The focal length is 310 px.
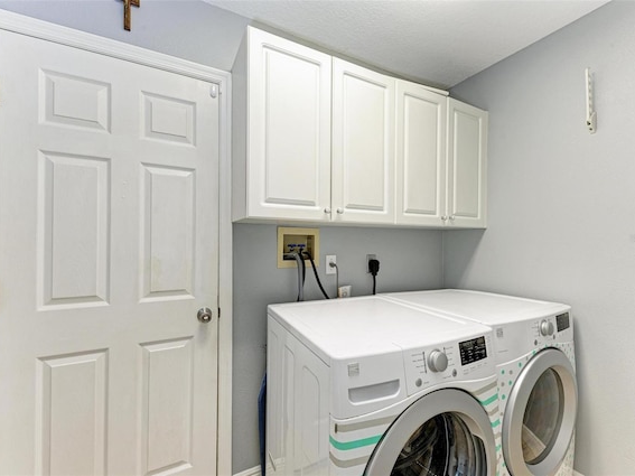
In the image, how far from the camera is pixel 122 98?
1271 mm

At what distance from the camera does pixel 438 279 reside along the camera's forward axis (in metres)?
2.29

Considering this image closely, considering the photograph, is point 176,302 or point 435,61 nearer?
point 176,302

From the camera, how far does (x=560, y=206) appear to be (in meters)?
1.65

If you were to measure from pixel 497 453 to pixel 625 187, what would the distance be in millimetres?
1257

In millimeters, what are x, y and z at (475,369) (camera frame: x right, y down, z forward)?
(543, 451, 1086)

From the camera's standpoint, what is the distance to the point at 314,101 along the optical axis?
54.9 inches

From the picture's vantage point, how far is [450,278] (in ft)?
7.37

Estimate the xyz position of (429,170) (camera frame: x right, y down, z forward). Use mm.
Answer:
(624, -375, 1756)

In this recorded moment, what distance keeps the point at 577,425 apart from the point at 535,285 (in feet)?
2.27

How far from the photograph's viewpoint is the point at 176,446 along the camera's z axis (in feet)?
4.58

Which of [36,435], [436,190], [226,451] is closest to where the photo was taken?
[36,435]

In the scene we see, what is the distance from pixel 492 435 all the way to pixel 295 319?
2.70 feet

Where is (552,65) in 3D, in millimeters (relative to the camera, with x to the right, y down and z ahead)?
(1234, -906, 1667)

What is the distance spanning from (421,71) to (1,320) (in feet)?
8.12

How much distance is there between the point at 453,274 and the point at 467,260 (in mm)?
162

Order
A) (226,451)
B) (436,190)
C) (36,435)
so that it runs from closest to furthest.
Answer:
(36,435) < (226,451) < (436,190)

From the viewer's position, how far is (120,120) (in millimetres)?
1270

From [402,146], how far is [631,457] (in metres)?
1.73

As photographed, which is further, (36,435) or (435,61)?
(435,61)

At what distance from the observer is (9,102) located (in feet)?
3.58

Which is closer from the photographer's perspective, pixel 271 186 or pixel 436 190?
pixel 271 186

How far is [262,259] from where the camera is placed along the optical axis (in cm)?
163
